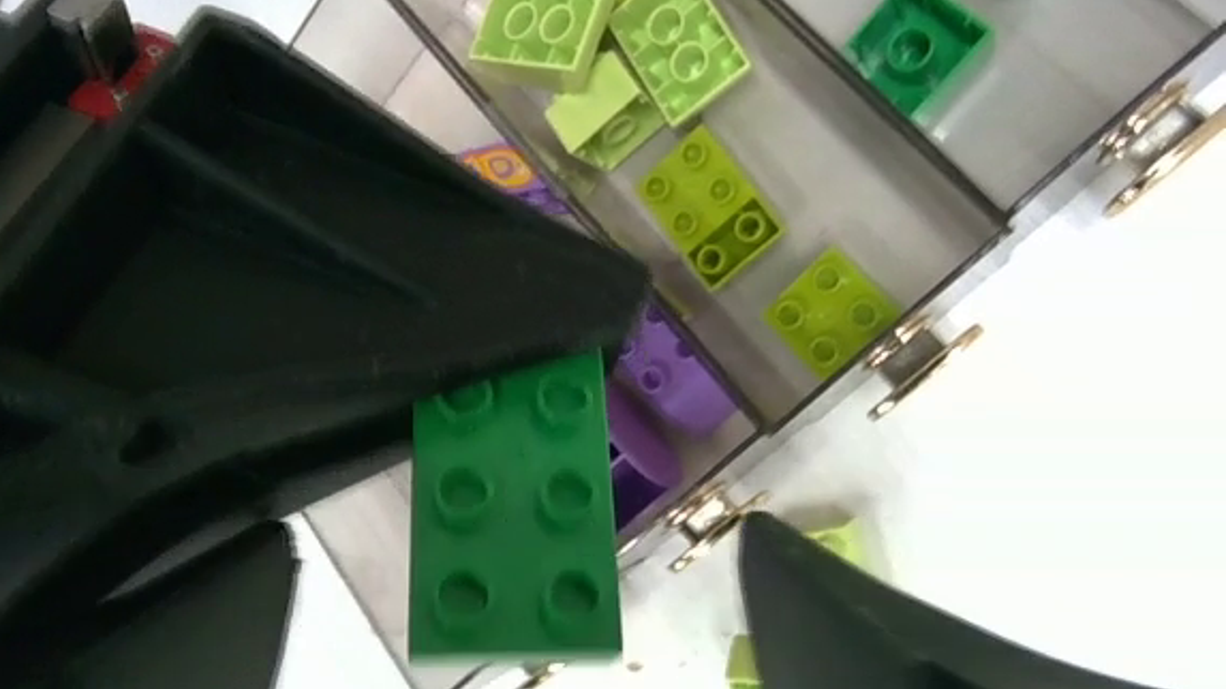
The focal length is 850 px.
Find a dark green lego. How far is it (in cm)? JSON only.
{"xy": [514, 559], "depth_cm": 12.0}
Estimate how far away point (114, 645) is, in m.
0.092
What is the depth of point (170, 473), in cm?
10.3
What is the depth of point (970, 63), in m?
0.242
